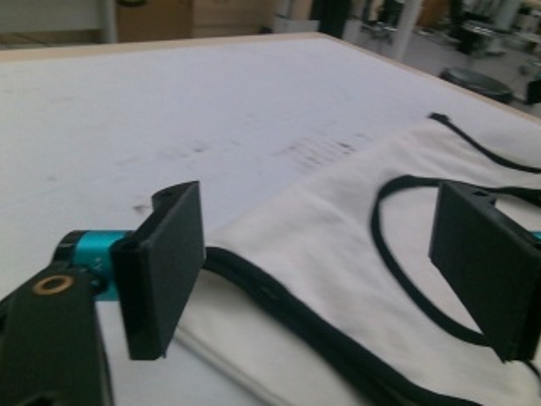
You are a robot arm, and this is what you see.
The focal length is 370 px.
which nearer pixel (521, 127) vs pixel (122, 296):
Pixel (122, 296)
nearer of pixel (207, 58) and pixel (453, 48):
Pixel (207, 58)
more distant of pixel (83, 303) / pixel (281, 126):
Pixel (281, 126)
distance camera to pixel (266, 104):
36.1cm
